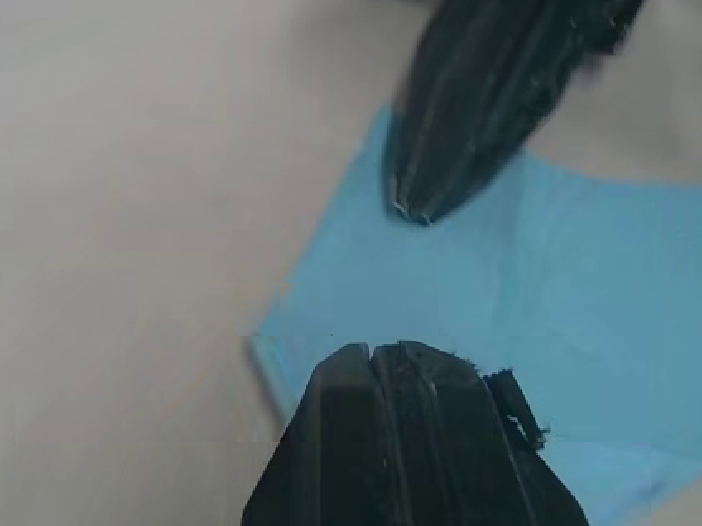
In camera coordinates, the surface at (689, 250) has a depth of 14.9 cm.
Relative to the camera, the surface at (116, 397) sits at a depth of 12.3 cm.
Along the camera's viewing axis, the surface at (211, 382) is 12.5 cm out.
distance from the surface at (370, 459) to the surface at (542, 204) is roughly 10.4 cm
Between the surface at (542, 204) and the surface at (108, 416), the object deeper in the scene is the surface at (542, 204).
